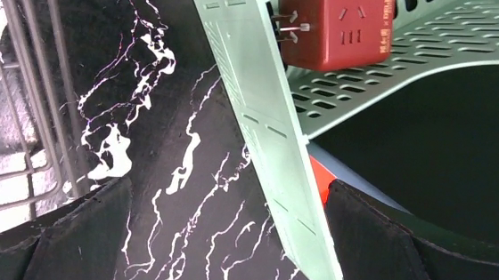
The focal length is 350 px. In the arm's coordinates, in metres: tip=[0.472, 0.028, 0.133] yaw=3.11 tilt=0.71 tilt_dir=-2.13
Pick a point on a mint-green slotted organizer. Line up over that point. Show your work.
Mint-green slotted organizer: pixel (457, 29)
Where the gripper would land: (160, 128)
Error right in the picture: about 0.217 m
Error up in the picture: about 0.069 m
Picture right, in the arm's axes = (cos(yaw), sin(yaw)) = (cos(3.11), sin(3.11)) = (-1.000, 0.032)
Picture up, in the arm's axes = (-sin(yaw), cos(yaw)) = (-0.032, -1.000)
Move = error right * picture right + error up * picture up = 0.217 * (-1.000, 0.032) + 0.069 * (-0.032, -1.000) = (-0.219, -0.062) m
New position = tip + move = (0.472, 0.028) + (-0.219, -0.062) = (0.253, -0.034) m
Length of the move = sqrt((-0.219)^2 + (-0.062)^2) = 0.228 m
Lined up already (within 0.02 m)? 0.228 >= 0.02, so no
